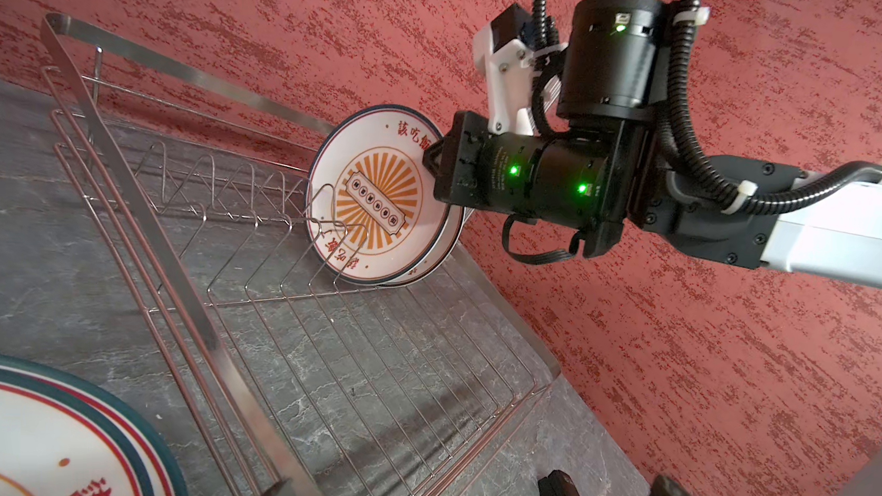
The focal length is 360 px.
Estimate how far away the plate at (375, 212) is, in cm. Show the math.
Actual span ≈ 17.7 cm
Opposite edges: (366, 109), (385, 281)
Span in the image = √((385 - 366)² + (281 - 109)²) = 173 px
Distance = focal length · actual span / span in the image = 360 · 17.7 / 173 = 36.8 cm
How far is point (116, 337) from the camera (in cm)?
23.7
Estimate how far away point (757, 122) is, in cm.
60.3
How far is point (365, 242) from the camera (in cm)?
39.5
